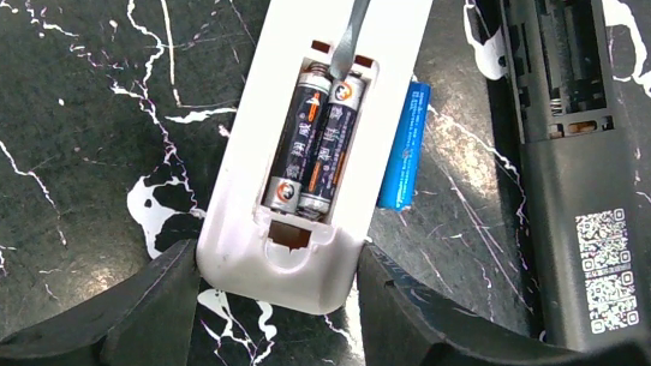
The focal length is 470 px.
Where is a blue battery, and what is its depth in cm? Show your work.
Position in the image: (398, 184)
Edge pixels: (393, 209), (422, 82)
Apparent span = √((422 − 393)² + (209 − 82)²) = 130 px
True span ≈ 4.2 cm
Depth = focal length × true span / apparent span = 470 × 4.2 / 130 = 15.2 cm
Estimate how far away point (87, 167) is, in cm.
14.8
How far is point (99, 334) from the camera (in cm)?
7.5
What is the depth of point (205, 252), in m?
0.139
